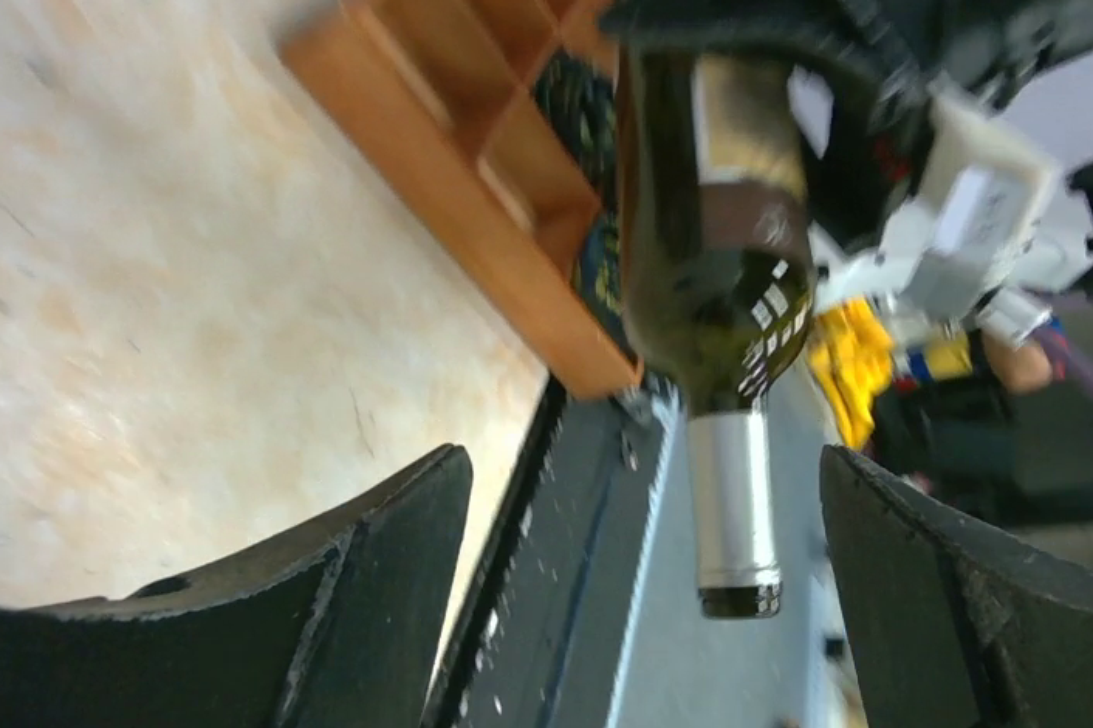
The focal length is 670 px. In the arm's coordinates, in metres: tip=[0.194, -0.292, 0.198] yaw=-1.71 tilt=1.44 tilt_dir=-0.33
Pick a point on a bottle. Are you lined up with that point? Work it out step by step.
Bottle: pixel (711, 169)
Spot straight below the gripper: (232, 557)
Error right in the picture ≈ 0.039 m
Error up in the picture ≈ 0.117 m
Picture right, in the arm's axes = (cos(yaw), sin(yaw)) = (cos(-1.71), sin(-1.71)) = (-0.139, -0.990)
Picture up, in the arm's axes = (-sin(yaw), cos(yaw)) = (0.990, -0.139)
Move = error right * picture right + error up * picture up = 0.039 * (-0.139, -0.990) + 0.117 * (0.990, -0.139) = (0.110, -0.055) m
Goal = tip + move = (0.194, -0.292) + (0.110, -0.055) = (0.304, -0.347) m
Distance to move = sqrt(0.110^2 + (-0.055)^2) = 0.123 m
Lined up (within 0.02 m)? 0.123 >= 0.02, so no
